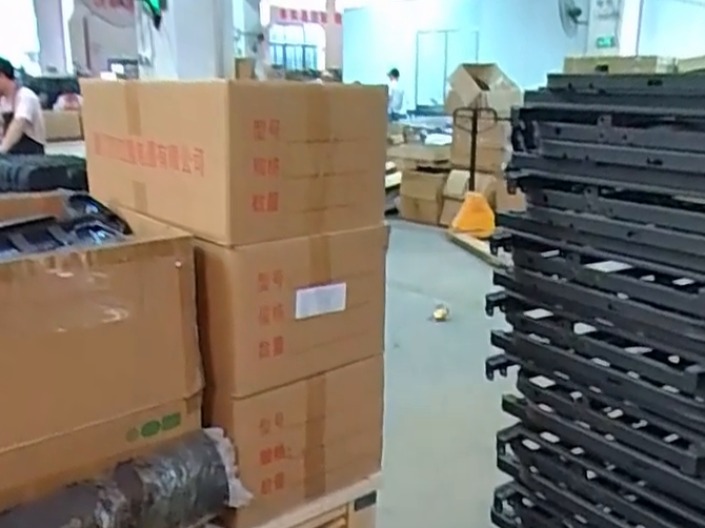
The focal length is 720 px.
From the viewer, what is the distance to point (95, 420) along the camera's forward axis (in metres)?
1.104

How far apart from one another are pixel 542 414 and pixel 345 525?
0.441m

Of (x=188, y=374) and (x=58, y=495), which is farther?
(x=188, y=374)

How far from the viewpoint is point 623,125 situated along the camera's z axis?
1273 mm

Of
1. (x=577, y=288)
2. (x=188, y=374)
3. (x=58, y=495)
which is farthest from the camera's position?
(x=577, y=288)

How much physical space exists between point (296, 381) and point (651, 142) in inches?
28.00

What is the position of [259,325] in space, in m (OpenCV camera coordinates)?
(-0.156, 0.103, 1.211)

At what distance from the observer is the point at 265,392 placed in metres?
1.232

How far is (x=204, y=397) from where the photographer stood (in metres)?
1.217

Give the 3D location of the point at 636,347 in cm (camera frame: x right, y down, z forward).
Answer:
(49.5, 14.6, 126.1)

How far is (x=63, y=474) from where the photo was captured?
106.1 cm

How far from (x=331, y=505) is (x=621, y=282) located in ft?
2.205

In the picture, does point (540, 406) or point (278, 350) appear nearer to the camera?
point (278, 350)

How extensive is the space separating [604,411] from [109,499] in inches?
33.83

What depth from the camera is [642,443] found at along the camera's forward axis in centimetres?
124.5

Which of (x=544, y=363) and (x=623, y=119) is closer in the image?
(x=623, y=119)

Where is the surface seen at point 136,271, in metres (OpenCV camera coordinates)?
(-0.326, 0.012, 1.089)

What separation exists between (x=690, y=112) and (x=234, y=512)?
1.019m

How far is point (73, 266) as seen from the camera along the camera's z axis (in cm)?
105.0

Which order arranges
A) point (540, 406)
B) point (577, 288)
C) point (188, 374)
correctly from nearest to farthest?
point (188, 374) → point (577, 288) → point (540, 406)

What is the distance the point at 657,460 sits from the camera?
1200 millimetres

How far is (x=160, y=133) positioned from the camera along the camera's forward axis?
1.252 m

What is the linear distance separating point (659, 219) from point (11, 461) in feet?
3.525
